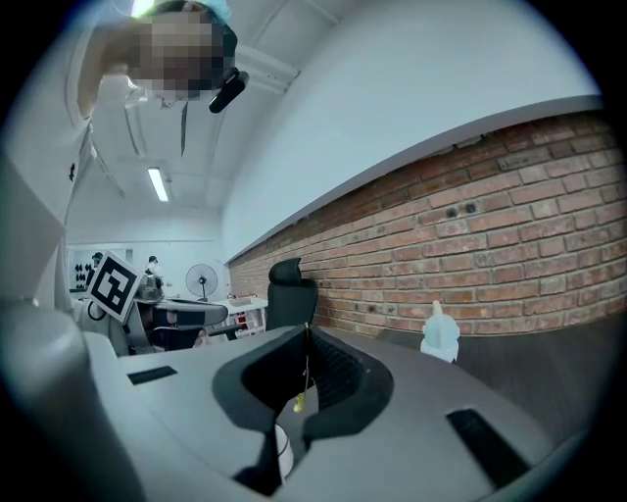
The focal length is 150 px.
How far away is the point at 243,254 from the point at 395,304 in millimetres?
2344

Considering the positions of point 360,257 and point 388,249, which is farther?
point 360,257

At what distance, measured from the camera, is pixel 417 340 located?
0.426m

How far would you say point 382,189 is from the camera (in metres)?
0.600

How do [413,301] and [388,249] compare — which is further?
[388,249]

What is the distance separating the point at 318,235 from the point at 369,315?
54.2 centimetres

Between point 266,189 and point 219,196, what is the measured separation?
9.360 feet

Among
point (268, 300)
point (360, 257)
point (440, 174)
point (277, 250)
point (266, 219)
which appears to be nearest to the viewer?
point (440, 174)

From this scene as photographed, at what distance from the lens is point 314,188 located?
737 millimetres

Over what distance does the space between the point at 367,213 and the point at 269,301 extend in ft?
2.955

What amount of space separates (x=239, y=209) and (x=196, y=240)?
221.1 centimetres

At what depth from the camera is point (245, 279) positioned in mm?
2301

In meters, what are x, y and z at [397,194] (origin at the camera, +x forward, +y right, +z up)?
(0.551, 0.354, 0.233)

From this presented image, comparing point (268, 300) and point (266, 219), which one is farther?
point (266, 219)

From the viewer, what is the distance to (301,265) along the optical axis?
3.525 feet

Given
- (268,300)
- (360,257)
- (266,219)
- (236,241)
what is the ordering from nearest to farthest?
(360,257) → (268,300) → (266,219) → (236,241)

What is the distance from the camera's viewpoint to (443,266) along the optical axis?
16.76 inches

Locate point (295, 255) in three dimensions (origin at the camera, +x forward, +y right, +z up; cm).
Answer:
(113.8, -13.6, -4.0)

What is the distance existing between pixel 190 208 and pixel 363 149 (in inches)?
173.07

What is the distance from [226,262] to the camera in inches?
122.61

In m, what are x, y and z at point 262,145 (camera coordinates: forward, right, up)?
(1.377, -0.557, 1.146)

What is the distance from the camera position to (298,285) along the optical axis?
0.882 meters

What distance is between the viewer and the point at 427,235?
469 millimetres
